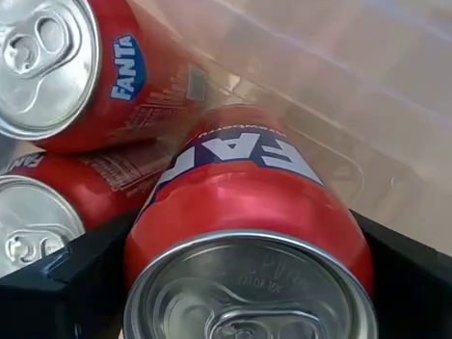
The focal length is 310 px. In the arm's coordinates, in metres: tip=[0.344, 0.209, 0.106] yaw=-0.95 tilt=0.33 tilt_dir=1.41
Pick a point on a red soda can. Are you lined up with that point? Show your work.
Red soda can: pixel (246, 244)
Spot straight below the gripper: (225, 223)
Offset right in the picture ≈ 0.011 m
Offset up in the picture ≈ 0.010 m, after correcting for the viewing angle (in raw pixels, the point is below the landing spot)
Picture right, in the arm's axes = (cos(yaw), sin(yaw)) = (cos(-0.95), sin(-0.95)) = (0.582, -0.813)
Picture up, in the arm's axes = (-sin(yaw), cos(yaw)) = (0.813, 0.582)
Move = offset right · picture right + offset up · picture up = 0.011 · (0.582, -0.813) + 0.010 · (0.813, 0.582) = (0.015, -0.003) m
Goal = tip + move = (0.344, 0.209) + (0.015, -0.003) = (0.359, 0.206) m
Distance to move = √(0.015² + (-0.003)²) = 0.015 m
Lined up (within 0.02 m)? 0.015 < 0.02, so yes
